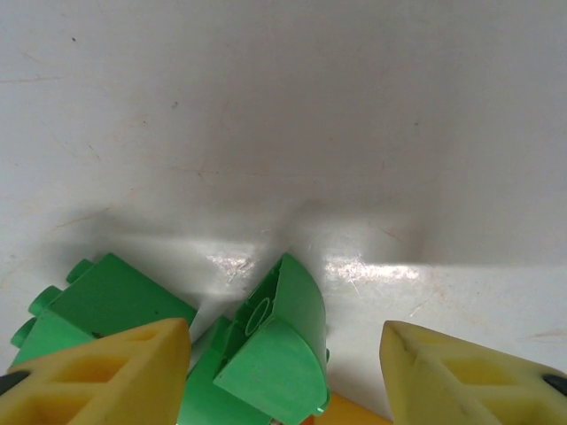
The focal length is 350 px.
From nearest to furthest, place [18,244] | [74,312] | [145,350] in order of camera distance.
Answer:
[145,350]
[74,312]
[18,244]

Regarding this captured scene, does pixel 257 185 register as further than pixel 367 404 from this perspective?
No

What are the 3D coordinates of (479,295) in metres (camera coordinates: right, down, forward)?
(0.065, 0.027, 0.114)

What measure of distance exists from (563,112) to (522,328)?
7.1cm

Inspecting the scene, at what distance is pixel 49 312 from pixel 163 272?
3.7 cm

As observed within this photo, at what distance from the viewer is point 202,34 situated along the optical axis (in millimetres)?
93

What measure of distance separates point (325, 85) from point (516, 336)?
106mm

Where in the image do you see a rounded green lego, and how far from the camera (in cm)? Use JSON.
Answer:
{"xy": [282, 340], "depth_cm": 9.0}

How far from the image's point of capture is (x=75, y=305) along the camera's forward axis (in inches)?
3.91

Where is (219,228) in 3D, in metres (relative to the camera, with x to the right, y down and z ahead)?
(-0.021, 0.005, 0.114)

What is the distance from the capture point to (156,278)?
12.5 centimetres

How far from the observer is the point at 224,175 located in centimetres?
10.7

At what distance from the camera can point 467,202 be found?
102 millimetres

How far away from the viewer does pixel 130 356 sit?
0.231ft

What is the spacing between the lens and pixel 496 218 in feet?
0.339

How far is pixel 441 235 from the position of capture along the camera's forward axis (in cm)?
10.7

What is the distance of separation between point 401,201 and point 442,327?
50 millimetres

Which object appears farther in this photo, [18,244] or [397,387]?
[18,244]
